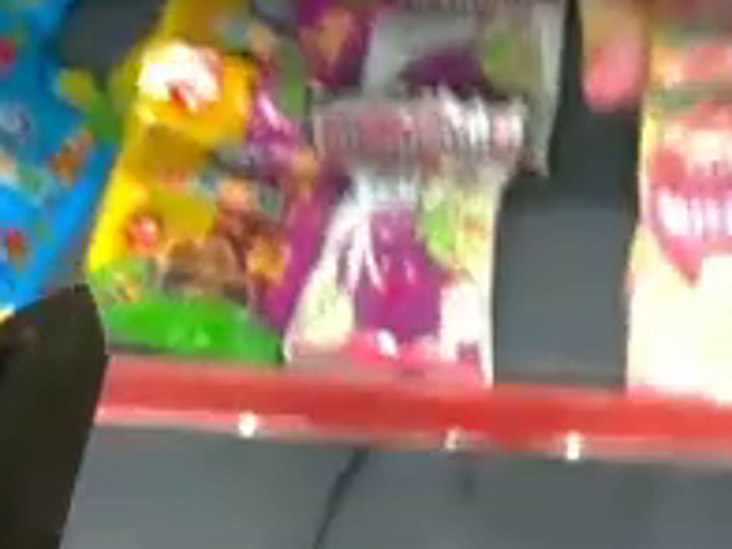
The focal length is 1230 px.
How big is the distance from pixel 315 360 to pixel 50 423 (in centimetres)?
50.6

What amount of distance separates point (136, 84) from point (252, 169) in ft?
0.260

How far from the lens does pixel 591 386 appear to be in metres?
0.615

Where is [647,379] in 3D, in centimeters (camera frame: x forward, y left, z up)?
(60.9, -14.2, -5.3)

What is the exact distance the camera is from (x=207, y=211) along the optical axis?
2.123ft

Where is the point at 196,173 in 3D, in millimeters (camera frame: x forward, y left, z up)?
(659, 86, 50)

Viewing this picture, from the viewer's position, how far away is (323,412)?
0.640 m

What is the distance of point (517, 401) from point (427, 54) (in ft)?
0.646

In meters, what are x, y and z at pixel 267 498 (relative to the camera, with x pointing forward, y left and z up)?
(0.981, 0.077, -0.179)

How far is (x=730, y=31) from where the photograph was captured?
0.656 m

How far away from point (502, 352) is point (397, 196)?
0.095 metres

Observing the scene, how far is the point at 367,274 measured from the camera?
24.51 inches

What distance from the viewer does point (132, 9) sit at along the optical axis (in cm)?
71.0

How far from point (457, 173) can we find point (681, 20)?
154 mm

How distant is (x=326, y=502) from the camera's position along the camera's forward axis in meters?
0.979

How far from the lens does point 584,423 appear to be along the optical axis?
62.3 cm

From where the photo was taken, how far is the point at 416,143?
639 mm

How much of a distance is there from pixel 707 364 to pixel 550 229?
0.109 m
